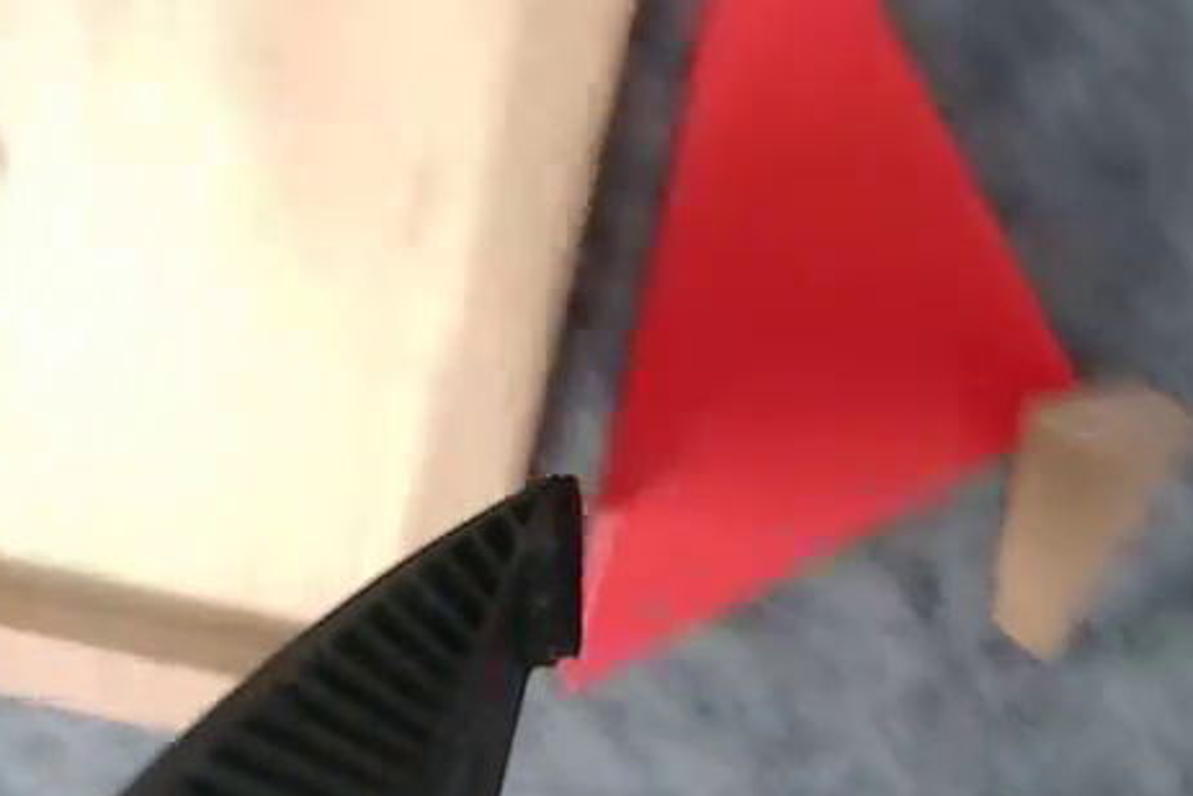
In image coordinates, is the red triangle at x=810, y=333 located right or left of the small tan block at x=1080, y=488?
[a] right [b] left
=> [b]
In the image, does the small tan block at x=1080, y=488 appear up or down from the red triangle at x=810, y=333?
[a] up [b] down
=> [b]
